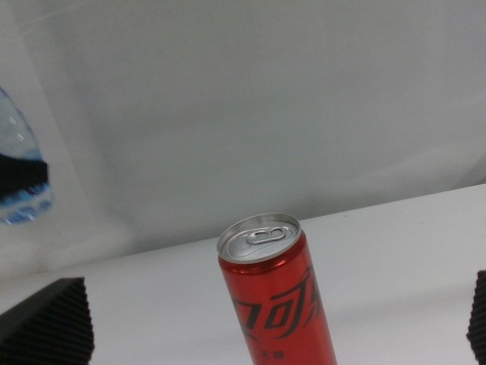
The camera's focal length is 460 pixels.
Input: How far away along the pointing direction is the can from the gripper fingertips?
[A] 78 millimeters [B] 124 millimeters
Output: [B] 124 millimeters
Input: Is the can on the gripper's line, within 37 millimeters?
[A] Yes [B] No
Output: [B] No
